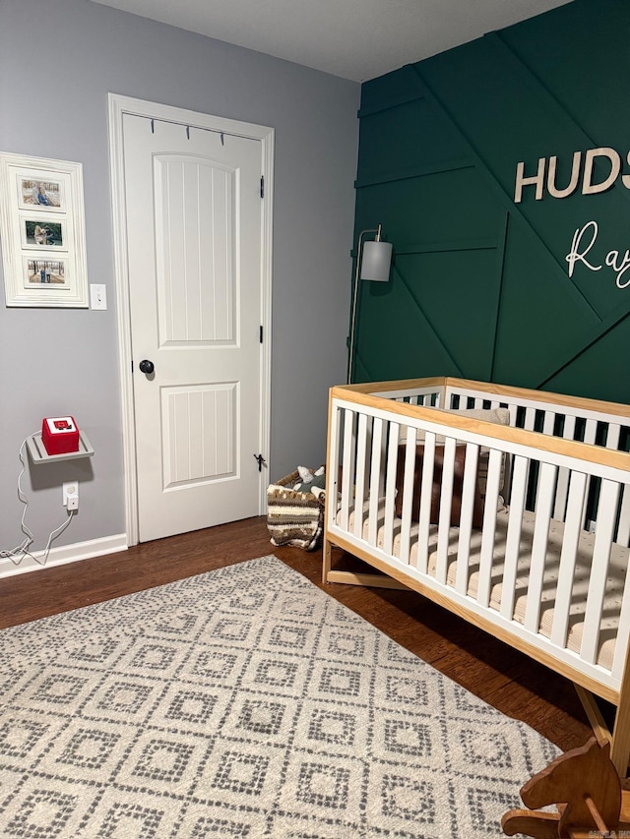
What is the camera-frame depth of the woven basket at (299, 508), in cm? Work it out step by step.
Edges: (301, 466), (301, 548)
Physical size parallel to the image plane ~ 40.7 cm
Apparent size = 548 - 466 = 82 px
Focal length ~ 580 px
Depth = focal length * physical size / apparent size = 580 * 40.7 / 82 = 287.9 cm
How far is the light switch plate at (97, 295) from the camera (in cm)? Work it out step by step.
Edges: (98, 283), (98, 310)
Physical size parallel to the image plane ~ 12.0 cm
Apparent size = 310 - 283 = 27 px
Depth = focal length * physical size / apparent size = 580 * 12.0 / 27 = 257.8 cm
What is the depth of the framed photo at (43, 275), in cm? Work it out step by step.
Edges: (24, 273), (68, 273)
Physical size parallel to the image plane ~ 18.4 cm
Apparent size = 68 - 24 = 44 px
Depth = focal length * physical size / apparent size = 580 * 18.4 / 44 = 242.5 cm
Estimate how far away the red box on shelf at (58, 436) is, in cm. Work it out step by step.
Edges: (60, 417), (60, 454)
Physical size parallel to the image plane ~ 15.8 cm
Apparent size = 454 - 417 = 37 px
Depth = focal length * physical size / apparent size = 580 * 15.8 / 37 = 247.7 cm
